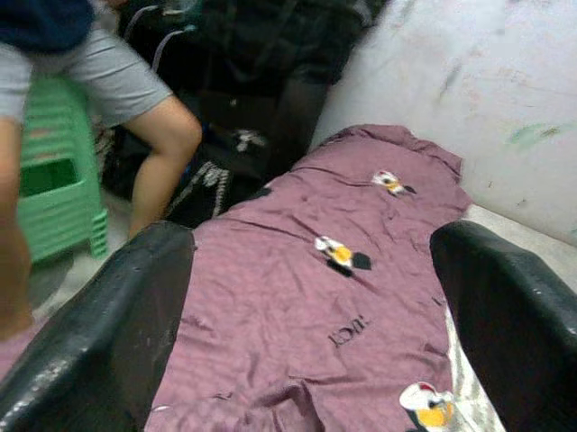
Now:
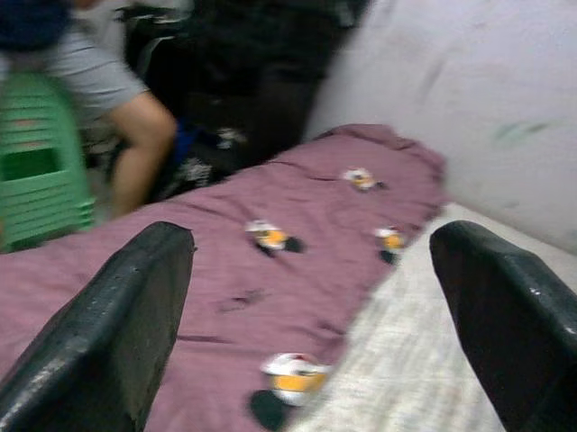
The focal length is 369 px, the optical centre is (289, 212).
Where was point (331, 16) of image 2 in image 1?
[359, 16]
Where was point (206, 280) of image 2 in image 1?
[303, 310]
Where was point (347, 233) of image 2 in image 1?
[402, 244]
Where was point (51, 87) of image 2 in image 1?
[69, 91]
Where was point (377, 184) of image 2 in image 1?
[404, 187]
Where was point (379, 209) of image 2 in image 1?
[418, 215]
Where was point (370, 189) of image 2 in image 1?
[402, 194]
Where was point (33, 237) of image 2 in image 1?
[47, 257]
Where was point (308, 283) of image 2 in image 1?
[394, 303]
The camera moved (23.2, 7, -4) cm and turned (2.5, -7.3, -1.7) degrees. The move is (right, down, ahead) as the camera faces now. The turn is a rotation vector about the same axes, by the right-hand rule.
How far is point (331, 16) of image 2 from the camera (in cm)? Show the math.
Match in image 1: (359, 16)
Lens distortion: small
Without the rotation = (359, 16) rotated by (-2.5, 7.3, 1.7) degrees = (413, 33)
Disparity in x = 413 - 331 = 82 px
Pixels from centre = 413 - 289 = 124 px
Depth = (focal length · move right - pixels from centre · move ahead) / disparity = (369 · 23.2 - 124 · (-4)) / 82 = (8560.8 - (-496)) / 82 = 9056.8 / 82 = 110.4 cm
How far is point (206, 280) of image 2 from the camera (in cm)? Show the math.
Match in image 1: (303, 310)
Lens distortion: small
Without the rotation = (303, 310) rotated by (-2.5, 7.3, 1.7) degrees = (348, 330)
Disparity in x = 348 - 206 = 142 px
Pixels from centre = 348 - 289 = 59 px
Depth = (focal length · move right - pixels from centre · move ahead) / disparity = (369 · 23.2 - 59 · (-4)) / 142 = (8560.8 - (-236)) / 142 = 8796.8 / 142 = 61.9 cm
